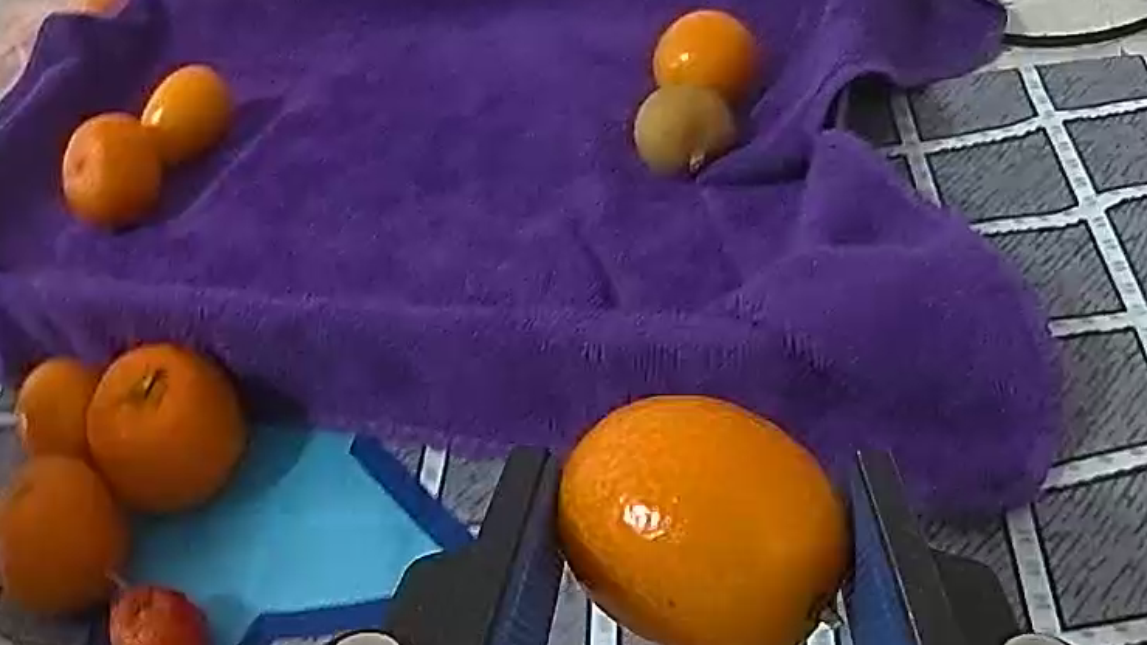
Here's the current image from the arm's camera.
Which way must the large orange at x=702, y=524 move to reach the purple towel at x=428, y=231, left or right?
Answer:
left
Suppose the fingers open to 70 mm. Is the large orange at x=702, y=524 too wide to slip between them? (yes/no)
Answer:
no
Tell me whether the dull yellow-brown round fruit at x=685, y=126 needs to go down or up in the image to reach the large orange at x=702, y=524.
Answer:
down
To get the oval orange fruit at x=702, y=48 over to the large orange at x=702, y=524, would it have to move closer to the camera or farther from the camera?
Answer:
closer
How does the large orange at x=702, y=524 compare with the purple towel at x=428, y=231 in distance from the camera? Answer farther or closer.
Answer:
closer
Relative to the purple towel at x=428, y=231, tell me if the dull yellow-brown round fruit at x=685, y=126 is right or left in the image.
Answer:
right
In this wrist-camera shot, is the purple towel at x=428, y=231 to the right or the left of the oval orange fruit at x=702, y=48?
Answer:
left
